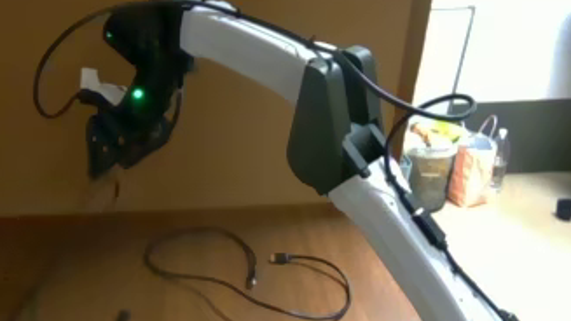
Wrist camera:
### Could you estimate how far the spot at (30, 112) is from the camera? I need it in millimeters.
Approx. 940 mm.

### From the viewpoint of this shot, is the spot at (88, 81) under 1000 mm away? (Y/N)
Y.

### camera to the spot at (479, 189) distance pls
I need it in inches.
Approx. 110.3 in.

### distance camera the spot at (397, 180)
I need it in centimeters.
Approx. 59.2 cm.

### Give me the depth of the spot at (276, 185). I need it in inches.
Approx. 42.6 in.

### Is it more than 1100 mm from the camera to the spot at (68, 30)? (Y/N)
N.

